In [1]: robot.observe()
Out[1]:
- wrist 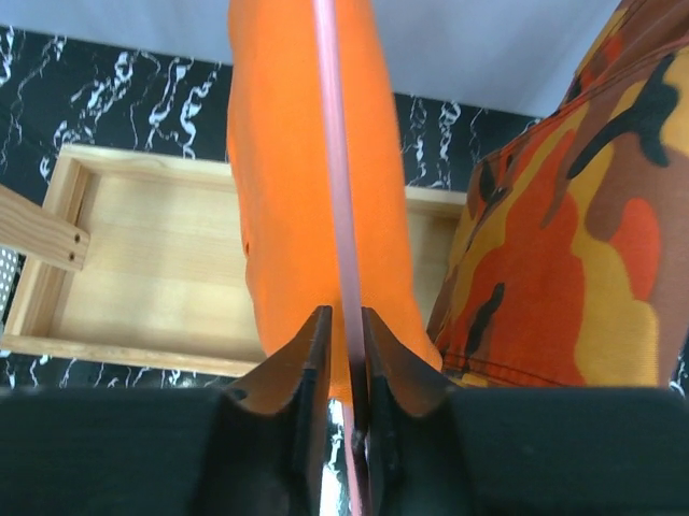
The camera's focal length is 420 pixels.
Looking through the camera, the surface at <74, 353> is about 16.9 inches away.
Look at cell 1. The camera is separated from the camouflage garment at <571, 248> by 7.9 inches.
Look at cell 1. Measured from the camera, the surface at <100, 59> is 22.4 inches away.
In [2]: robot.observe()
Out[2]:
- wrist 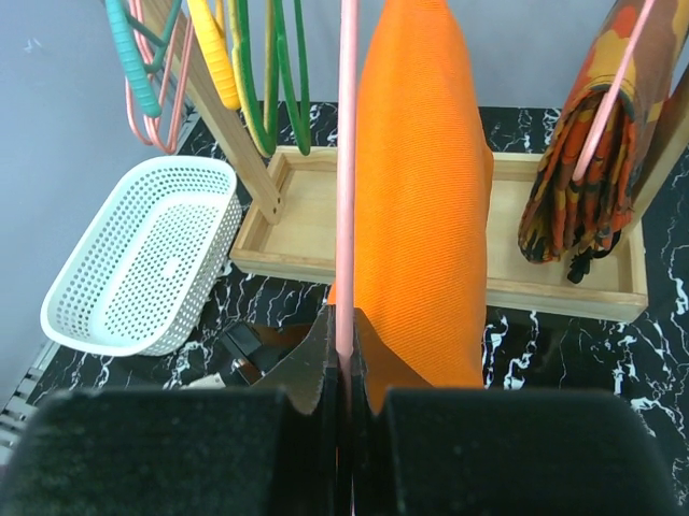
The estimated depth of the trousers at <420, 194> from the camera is 7.4 inches.
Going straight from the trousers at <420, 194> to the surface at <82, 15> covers 33.7 inches.
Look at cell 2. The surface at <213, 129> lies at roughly 21.6 inches from the camera.
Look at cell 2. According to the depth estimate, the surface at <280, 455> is 1.5 inches from the camera.
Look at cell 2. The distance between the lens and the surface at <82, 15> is 29.2 inches.
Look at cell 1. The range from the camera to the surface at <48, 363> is 18.6 inches.
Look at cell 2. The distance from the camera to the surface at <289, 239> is 27.9 inches.
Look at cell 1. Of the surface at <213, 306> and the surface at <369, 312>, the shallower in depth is the surface at <369, 312>.
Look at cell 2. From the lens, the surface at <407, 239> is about 7.0 inches away.
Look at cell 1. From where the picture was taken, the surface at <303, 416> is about 2.6 inches away.
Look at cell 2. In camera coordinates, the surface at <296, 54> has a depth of 31.2 inches.
